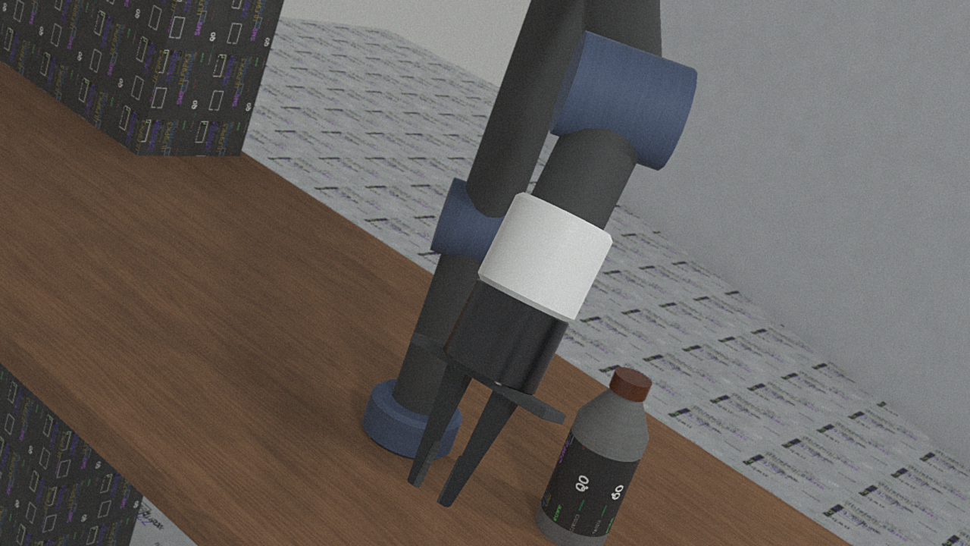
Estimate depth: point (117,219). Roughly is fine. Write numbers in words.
one hundred twenty-seven centimetres
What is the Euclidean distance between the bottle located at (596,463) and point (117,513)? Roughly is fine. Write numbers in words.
ninety-nine centimetres
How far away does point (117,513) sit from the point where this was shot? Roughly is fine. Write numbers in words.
one hundred seventy-two centimetres
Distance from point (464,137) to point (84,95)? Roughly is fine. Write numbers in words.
three hundred eighty centimetres
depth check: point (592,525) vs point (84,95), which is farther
point (84,95)
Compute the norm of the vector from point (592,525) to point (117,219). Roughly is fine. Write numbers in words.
sixty centimetres
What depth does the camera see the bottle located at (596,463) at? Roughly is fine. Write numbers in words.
ninety-five centimetres
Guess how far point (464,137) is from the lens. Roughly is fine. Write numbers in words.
five hundred twenty-seven centimetres
